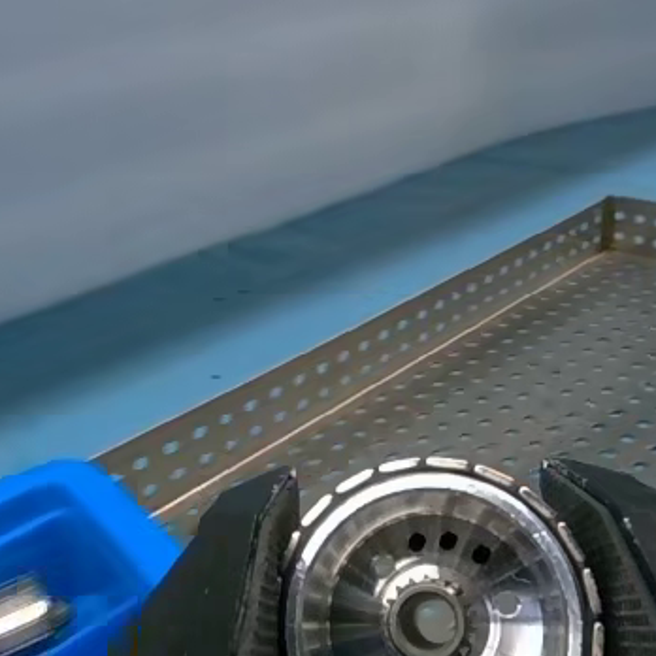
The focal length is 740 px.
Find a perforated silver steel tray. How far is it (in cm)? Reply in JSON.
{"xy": [643, 342], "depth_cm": 41.3}
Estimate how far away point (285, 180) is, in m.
0.643
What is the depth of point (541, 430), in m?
0.353
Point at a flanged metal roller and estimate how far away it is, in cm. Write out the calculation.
Pixel: (443, 634)
Endpoints: (283, 632), (602, 632)
Apparent size = 602 - 283 = 319 px
Actual size ~ 3.3 cm
Distance = focal length * actual size / apparent size = 740 * 3.3 / 319 = 7.7 cm
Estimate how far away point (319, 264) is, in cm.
56.1
